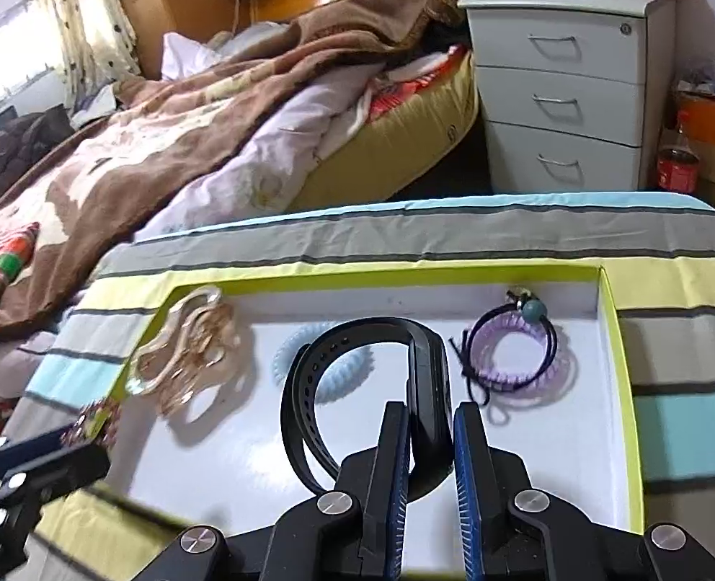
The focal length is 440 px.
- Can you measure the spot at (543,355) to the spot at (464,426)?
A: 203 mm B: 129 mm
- B
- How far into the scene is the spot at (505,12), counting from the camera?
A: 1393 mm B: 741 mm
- B
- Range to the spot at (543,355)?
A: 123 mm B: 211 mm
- B
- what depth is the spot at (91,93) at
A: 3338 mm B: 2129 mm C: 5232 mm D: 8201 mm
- B
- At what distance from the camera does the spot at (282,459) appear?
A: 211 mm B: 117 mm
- A
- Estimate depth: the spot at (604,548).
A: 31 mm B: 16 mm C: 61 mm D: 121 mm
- C
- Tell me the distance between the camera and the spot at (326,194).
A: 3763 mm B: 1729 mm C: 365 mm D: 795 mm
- D
